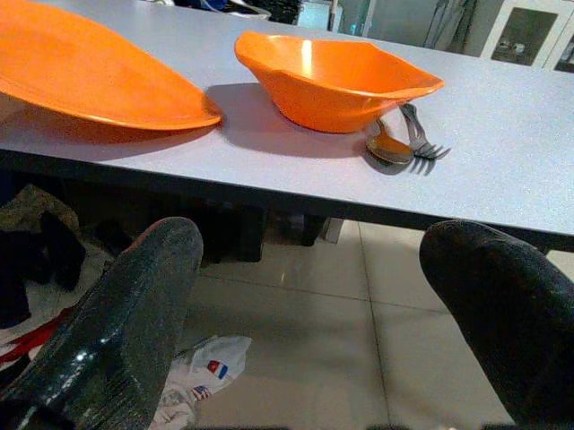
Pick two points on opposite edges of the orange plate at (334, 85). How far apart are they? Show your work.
True span ≈ 13.4 cm
Endpoints: (258, 78), (427, 94)
Span in pixels = √((427 - 258)² + (94 - 78)²) = 170 px
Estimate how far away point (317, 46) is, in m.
0.382
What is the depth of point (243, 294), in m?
0.904
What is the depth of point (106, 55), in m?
0.328
